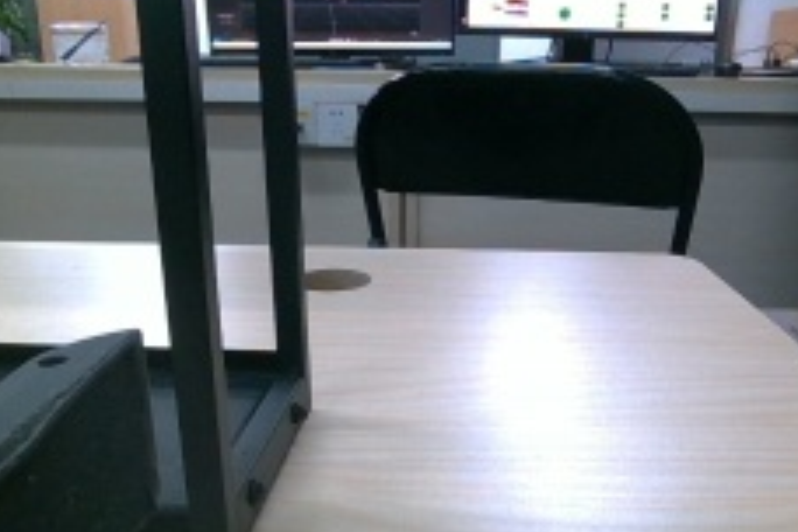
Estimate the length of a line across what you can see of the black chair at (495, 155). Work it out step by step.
True span ≈ 43.7 cm
Edge pixels: (354, 152), (701, 160)
Apparent span = √((701 - 354)² + (160 - 152)²) = 347 px
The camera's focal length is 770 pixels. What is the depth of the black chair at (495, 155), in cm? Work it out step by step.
Depth = focal length × true span / apparent span = 770 × 43.7 / 347 = 97.0 cm
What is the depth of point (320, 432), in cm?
28.4
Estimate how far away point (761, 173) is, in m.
1.565
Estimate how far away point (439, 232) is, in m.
1.604
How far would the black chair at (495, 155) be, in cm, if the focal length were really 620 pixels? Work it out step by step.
Depth = focal length × true span / apparent span = 620 × 43.7 / 347 = 78.1 cm
